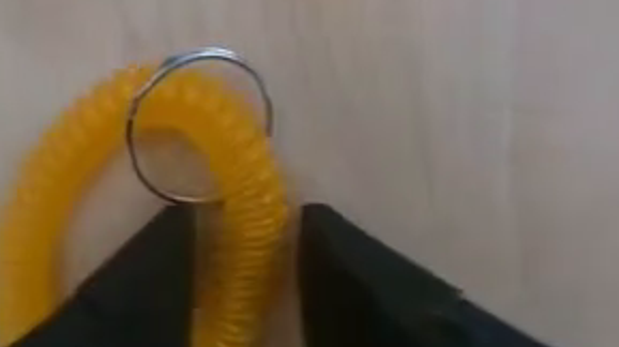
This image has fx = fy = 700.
Let me check the distance from the yellow coil seen at [247, 240] to the spot at pixel [101, 26].
=> About 1.6 inches
Guess how far the yellow coil seen at [247, 240] is from the lens.
=> About 4.0 inches
What distance separates the spot at pixel [99, 9] from the camera?
=> About 4.0 inches
How far into the scene is the spot at pixel [7, 322], counting from the camera?
=> About 3.8 inches
Who's farther from the camera here, the spot at pixel [183, 341] or the spot at pixel [476, 232]?
=> The spot at pixel [476, 232]
